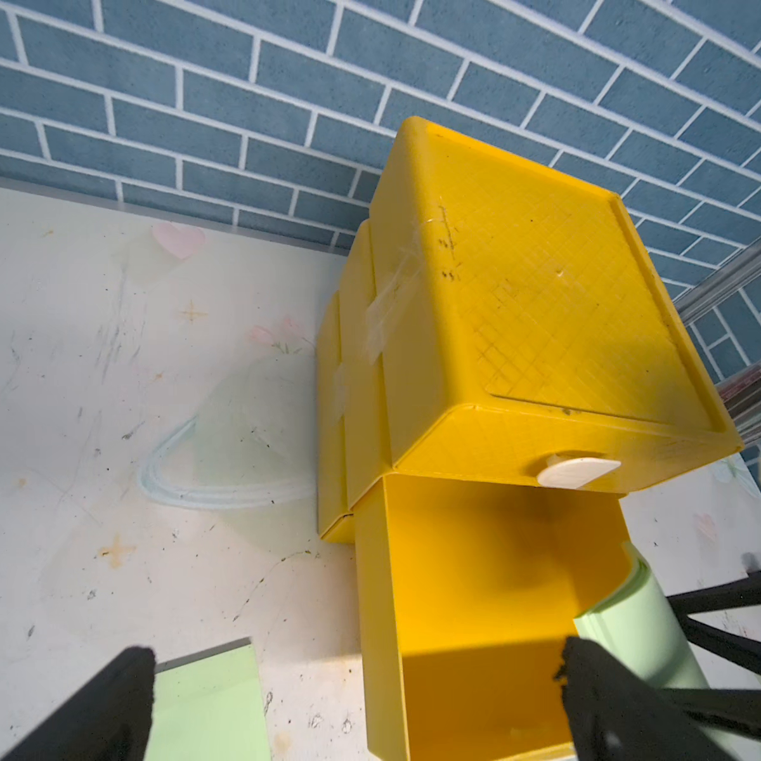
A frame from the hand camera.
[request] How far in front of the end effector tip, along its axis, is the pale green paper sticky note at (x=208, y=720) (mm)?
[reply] 102 millimeters
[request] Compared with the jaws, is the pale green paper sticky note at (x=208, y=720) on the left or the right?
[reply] Left
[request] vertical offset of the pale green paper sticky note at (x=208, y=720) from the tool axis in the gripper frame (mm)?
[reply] 211 millimeters down
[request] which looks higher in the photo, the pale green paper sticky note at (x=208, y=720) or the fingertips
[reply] The fingertips
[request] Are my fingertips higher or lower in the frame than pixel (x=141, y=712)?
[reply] Higher
